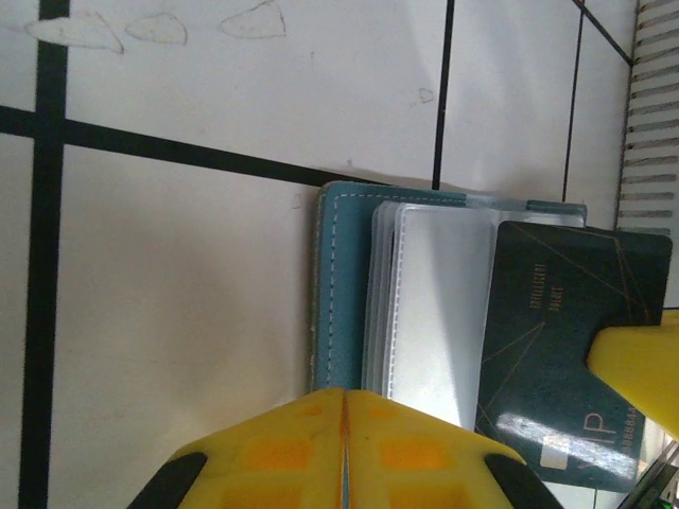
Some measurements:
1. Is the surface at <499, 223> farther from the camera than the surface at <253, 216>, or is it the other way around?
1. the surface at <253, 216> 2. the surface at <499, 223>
2
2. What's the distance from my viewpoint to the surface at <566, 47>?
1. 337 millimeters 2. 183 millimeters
2
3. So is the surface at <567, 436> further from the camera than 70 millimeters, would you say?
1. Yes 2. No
1
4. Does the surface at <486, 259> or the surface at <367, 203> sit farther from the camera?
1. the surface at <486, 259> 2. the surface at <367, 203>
1
